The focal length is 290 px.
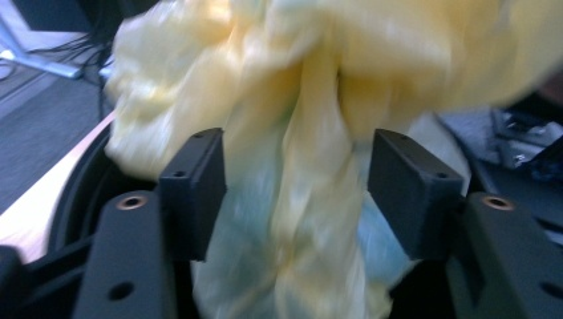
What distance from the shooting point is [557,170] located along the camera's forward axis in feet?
4.127

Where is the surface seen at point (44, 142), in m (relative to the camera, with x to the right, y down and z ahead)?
(-1.063, -0.072, 1.286)

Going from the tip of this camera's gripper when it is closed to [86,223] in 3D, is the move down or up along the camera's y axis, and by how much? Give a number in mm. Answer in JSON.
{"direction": "down", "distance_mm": 28}

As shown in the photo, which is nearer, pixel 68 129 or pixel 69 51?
pixel 68 129

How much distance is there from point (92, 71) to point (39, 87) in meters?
0.265

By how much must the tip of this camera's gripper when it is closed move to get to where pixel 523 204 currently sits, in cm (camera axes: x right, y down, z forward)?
(36.7, 6.3, 32.9)

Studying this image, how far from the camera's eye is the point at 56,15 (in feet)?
5.007

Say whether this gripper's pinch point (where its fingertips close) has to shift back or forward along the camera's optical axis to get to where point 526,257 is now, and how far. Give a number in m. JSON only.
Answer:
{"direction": "back", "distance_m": 0.061}

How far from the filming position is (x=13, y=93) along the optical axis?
146.3cm

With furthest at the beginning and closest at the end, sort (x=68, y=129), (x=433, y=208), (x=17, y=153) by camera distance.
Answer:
(x=68, y=129) → (x=17, y=153) → (x=433, y=208)

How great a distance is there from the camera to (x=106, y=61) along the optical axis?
166.7 centimetres

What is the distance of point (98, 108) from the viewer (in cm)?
145.5

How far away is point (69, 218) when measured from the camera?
144mm

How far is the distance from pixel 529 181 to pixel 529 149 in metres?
1.358

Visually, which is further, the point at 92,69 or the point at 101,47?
the point at 101,47

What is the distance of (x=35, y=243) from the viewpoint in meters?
0.396

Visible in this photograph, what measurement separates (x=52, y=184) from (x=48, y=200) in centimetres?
3.0

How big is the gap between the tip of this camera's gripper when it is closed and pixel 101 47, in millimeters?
2070

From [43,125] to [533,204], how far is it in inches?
70.25

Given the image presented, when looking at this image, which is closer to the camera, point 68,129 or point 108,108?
point 68,129

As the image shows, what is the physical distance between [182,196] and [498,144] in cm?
187.5

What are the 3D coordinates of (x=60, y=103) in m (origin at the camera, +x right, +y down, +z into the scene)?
(-1.119, -0.284, 1.451)

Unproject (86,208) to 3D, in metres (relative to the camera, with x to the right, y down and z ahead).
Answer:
(-0.106, 0.027, 0.157)

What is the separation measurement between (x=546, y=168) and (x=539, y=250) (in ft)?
5.491

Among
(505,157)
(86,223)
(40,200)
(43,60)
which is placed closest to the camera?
(86,223)

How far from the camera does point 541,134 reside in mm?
1558

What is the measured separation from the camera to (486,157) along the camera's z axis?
1.463 meters
